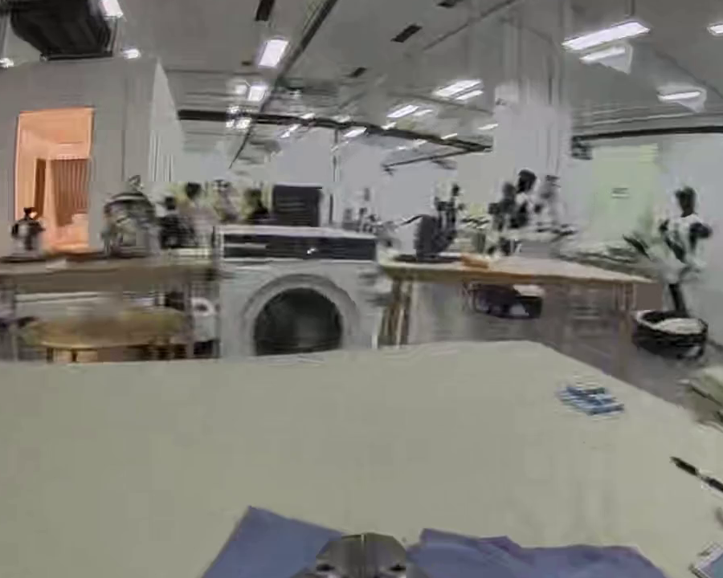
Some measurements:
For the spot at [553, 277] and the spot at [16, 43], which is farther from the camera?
The spot at [16, 43]
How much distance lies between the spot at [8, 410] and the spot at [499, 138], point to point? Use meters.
About 7.78 m
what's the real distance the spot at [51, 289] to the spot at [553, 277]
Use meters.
About 2.17 m
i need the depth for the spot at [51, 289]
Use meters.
About 1.45 m
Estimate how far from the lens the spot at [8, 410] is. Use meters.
About 0.67 m
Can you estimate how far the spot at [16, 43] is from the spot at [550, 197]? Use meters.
About 8.57 m
